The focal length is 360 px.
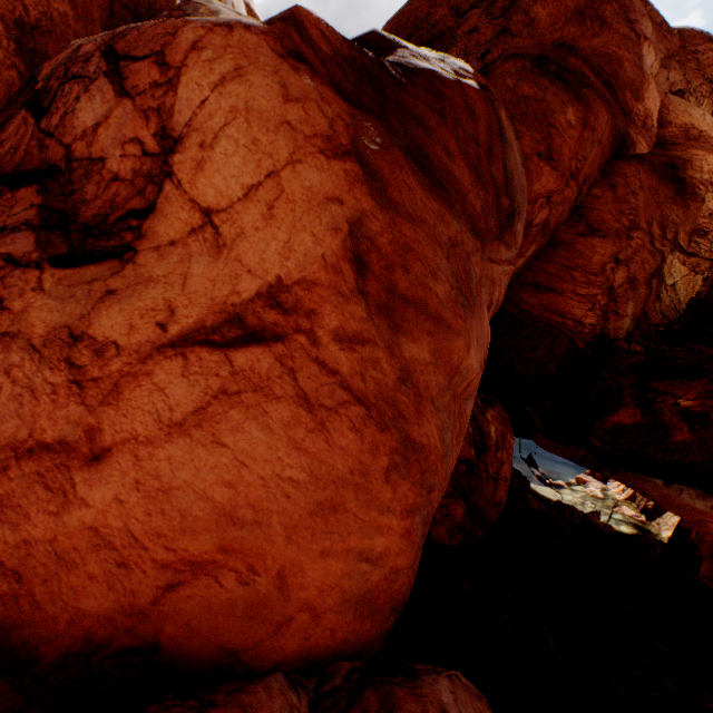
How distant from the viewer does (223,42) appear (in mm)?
7547

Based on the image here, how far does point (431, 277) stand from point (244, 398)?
4.70 m

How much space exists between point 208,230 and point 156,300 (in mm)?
1696

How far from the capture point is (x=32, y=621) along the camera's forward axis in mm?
5746

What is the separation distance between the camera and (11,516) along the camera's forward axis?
18.4 feet

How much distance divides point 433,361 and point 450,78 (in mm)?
7841

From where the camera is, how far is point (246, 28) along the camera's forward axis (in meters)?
7.80

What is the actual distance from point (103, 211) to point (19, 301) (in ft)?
7.83

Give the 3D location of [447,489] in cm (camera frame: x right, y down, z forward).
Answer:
(362, 530, 1420)

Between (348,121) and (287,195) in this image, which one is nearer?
(287,195)

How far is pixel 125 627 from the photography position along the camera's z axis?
587cm

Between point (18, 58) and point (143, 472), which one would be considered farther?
point (18, 58)

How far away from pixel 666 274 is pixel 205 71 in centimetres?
2241

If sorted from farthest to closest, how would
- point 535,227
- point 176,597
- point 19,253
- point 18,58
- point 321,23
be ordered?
1. point 535,227
2. point 18,58
3. point 321,23
4. point 19,253
5. point 176,597

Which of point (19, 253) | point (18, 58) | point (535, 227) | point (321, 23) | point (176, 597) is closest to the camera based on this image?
point (176, 597)

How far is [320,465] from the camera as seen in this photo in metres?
6.69

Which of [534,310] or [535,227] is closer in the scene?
[535,227]

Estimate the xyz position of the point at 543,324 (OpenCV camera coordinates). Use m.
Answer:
(9.53, -1.62, 18.20)

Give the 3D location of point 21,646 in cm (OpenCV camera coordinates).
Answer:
(-544, 472, 580)

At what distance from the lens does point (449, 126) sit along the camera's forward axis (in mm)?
9555

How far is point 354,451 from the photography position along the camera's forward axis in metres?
6.95

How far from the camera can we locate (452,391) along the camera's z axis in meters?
9.01

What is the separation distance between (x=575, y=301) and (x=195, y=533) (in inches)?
728
